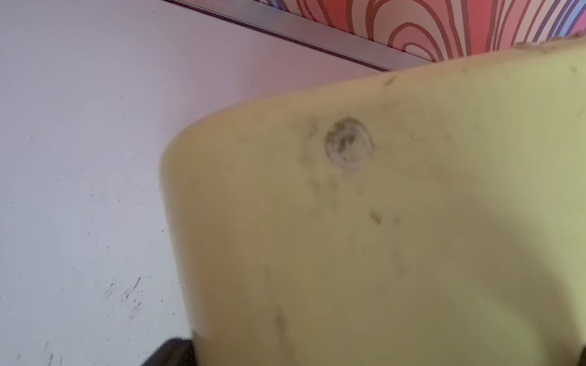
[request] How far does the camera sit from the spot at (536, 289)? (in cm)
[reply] 9.2 centimeters.
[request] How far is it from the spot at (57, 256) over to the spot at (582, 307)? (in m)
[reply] 0.273 meters.
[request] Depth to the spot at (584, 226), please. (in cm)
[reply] 9.7 centimeters.
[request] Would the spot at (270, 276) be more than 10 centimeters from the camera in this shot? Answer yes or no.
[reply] No.
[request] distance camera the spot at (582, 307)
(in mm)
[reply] 94 millimeters.
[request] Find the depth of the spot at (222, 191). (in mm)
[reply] 90 millimeters.
